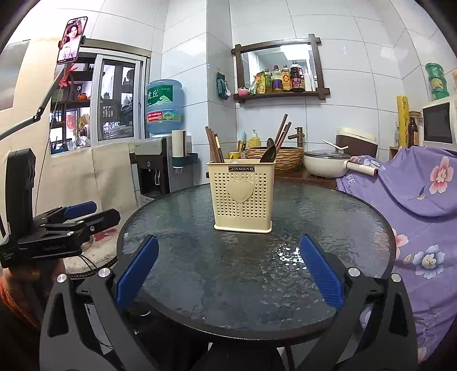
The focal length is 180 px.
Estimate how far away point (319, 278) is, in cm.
8.1
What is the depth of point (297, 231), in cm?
37.7
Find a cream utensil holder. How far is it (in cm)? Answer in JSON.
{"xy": [242, 184], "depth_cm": 36.2}
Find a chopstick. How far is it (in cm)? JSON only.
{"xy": [280, 131], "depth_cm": 38.0}
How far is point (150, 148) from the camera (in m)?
1.053
